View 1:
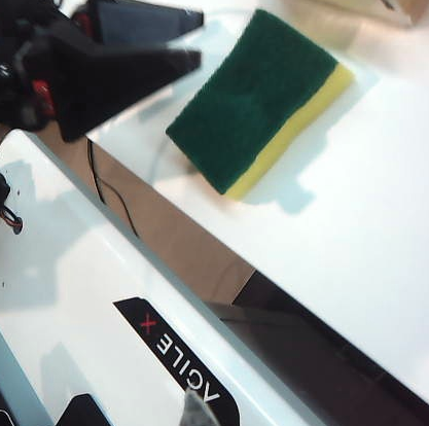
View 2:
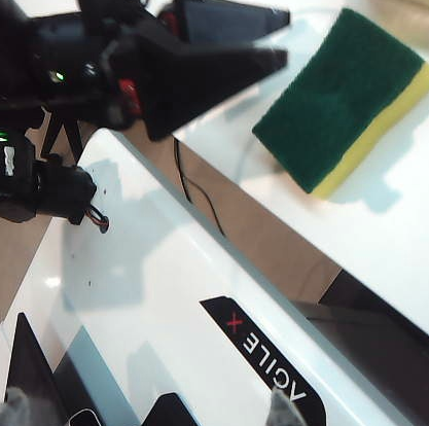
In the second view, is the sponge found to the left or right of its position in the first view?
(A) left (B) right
B
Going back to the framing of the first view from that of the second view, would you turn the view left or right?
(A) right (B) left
A
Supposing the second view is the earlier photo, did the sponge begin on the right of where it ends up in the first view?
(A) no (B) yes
B
